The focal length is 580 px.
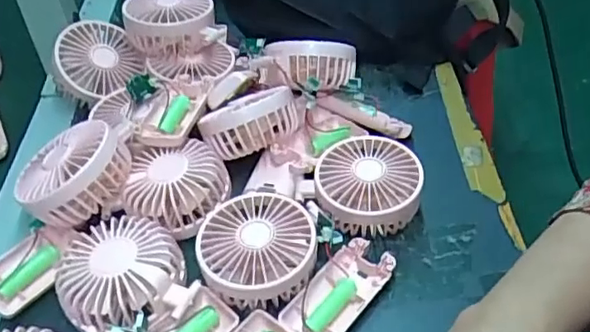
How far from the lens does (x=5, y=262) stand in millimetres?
466

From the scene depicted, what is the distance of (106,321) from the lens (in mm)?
414

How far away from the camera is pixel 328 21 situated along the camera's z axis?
0.625 metres

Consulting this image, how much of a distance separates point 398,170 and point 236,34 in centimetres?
30.0

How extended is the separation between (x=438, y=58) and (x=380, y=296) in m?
0.337

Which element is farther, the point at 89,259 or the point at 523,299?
the point at 89,259

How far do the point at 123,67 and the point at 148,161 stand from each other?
14.8 centimetres

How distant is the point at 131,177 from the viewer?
1.596 feet

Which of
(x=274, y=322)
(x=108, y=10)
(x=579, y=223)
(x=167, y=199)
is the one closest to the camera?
(x=579, y=223)

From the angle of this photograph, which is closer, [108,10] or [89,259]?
[89,259]

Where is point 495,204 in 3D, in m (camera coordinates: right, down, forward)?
(0.173, 0.034, 0.497)

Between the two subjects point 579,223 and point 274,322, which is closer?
point 579,223

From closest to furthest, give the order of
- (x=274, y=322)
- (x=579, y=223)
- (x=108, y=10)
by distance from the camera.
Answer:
1. (x=579, y=223)
2. (x=274, y=322)
3. (x=108, y=10)

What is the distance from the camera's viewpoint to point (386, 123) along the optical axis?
53.9cm

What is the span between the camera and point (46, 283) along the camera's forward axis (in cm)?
45.8

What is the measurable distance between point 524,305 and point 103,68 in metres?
0.457

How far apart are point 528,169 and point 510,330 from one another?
4.410ft

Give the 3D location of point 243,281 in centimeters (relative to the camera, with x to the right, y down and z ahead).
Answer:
(-3.7, 8.5, 43.9)

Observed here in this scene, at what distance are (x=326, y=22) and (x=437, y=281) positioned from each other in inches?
12.27

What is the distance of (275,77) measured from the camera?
1.761 ft

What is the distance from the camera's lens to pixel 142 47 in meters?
0.593

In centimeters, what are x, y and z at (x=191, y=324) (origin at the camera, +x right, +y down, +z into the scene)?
(-7.2, 11.1, 42.0)

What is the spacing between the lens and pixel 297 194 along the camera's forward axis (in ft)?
1.603
